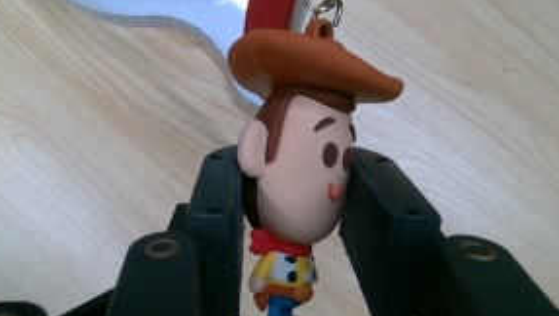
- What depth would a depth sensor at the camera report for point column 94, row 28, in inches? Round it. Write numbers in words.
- Eleven inches
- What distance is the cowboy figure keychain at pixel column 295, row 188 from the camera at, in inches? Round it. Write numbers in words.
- Four inches
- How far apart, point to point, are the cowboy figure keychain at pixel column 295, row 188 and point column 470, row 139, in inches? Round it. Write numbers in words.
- Nine inches
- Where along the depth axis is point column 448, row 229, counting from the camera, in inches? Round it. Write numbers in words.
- Eleven inches
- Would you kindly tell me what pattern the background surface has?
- A pale wood grain pattern
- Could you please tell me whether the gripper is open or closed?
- The gripper is closed on the toy's head.
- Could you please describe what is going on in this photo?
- A toy cowboy keychain with a large head and a brown hat is held between two dark gripper fingers. It is above a pale wood-look surface. A flat light blue object and something red can be partly seen at the top.
